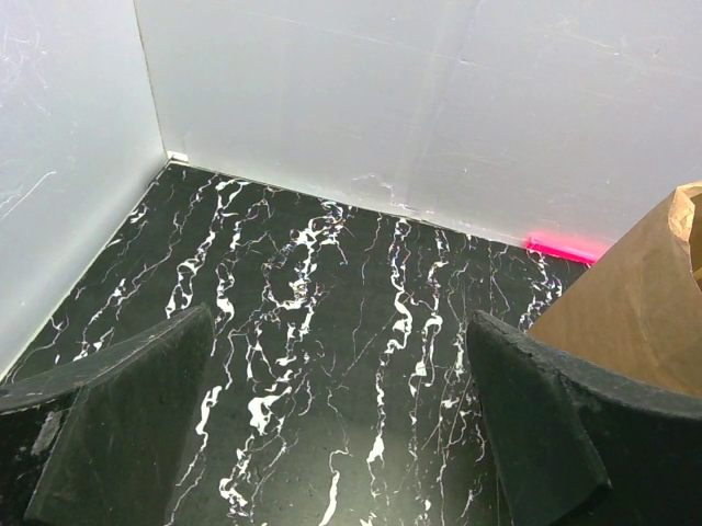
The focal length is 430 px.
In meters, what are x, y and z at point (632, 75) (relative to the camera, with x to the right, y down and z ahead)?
(0.337, -0.222, 0.494)

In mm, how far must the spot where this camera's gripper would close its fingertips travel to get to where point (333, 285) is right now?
413

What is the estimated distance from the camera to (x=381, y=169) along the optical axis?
0.643 metres

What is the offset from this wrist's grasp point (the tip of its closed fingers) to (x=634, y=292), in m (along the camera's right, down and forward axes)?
(0.192, -0.002, 0.129)

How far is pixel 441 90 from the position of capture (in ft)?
1.791

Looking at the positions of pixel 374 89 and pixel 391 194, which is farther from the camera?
pixel 391 194

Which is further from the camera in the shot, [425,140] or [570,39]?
[425,140]

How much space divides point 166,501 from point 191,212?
1.784ft

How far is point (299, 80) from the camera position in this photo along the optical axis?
570mm

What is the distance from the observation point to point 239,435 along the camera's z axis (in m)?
0.423

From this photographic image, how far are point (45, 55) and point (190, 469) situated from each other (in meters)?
0.427

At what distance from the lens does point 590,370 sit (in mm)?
91

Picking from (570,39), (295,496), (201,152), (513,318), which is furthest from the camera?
(201,152)

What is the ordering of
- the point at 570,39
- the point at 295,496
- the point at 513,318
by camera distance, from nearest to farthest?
1. the point at 295,496
2. the point at 570,39
3. the point at 513,318

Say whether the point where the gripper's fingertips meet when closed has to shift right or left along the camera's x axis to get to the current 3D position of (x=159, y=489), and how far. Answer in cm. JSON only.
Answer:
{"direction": "left", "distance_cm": 4.4}

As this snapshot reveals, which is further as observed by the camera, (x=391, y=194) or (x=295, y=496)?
(x=391, y=194)

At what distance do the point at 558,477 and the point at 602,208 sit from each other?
64.5 cm

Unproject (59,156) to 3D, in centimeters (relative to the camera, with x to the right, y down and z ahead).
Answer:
(-31.4, -12.2, 47.0)

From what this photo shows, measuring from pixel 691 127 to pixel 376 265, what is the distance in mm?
425

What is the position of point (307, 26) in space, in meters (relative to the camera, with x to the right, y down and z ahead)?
(-0.043, -0.292, 0.521)

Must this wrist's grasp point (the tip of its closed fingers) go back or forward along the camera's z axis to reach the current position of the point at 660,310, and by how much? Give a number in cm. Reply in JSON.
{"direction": "forward", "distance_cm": 10.5}

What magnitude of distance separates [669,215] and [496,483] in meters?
0.302

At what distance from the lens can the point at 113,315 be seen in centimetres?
48.7

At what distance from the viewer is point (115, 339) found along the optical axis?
47.0 cm

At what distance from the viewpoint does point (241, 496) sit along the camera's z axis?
1.276 feet

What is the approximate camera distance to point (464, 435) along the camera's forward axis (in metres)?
0.457

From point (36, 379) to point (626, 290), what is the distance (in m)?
0.322
